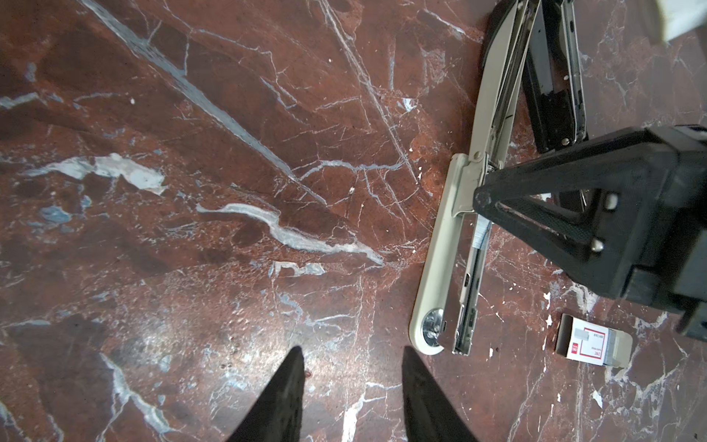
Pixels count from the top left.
The lateral shift required before the jaws line up with the box at (595, 344) is 265 millimetres right.
Looking down the gripper's axis, the fingertips are behind the box at (595, 344) by 118 millimetres.
